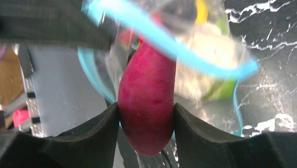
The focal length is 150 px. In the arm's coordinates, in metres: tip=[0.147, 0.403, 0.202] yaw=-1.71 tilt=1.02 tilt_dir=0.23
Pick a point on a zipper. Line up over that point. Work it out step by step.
Zipper: pixel (168, 43)
Spot straight below the gripper: (146, 105)
Gap right in the image ≈ 0.039 m
Gap up in the image ≈ 0.044 m
Image right, in the arm's axes = (cos(yaw), sin(yaw)) = (cos(-1.71), sin(-1.71)) = (-0.139, -0.990)
Image up, in the arm's axes = (-sin(yaw), cos(yaw)) = (0.990, -0.139)
Move = gap right · image right + gap up · image up = 0.039 · (-0.139, -0.990) + 0.044 · (0.990, -0.139) = (0.038, -0.045) m
Goal = tip + move = (0.147, 0.403) + (0.038, -0.045) = (0.185, 0.358) m
Length of the move = √(0.038² + (-0.045)²) = 0.059 m
Lined up before moving (within 0.02 m)? 0.059 ≥ 0.02, so no
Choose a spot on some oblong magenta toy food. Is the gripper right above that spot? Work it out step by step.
Oblong magenta toy food: pixel (147, 98)
Spot straight below the gripper: (146, 105)
Gap right in the image ≈ 0.019 m
Gap up in the image ≈ 0.009 m
Image right, in the arm's axes = (cos(yaw), sin(yaw)) = (cos(-1.71), sin(-1.71)) = (-0.139, -0.990)
Image up, in the arm's axes = (-sin(yaw), cos(yaw)) = (0.990, -0.139)
Move = gap right · image right + gap up · image up = 0.019 · (-0.139, -0.990) + 0.009 · (0.990, -0.139) = (0.006, -0.020) m
Goal = tip + move = (0.147, 0.403) + (0.006, -0.020) = (0.153, 0.383) m
Length of the move = √(0.006² + (-0.020)²) = 0.021 m
Lined up (within 0.02 m)? 0.021 ≥ 0.02, so no
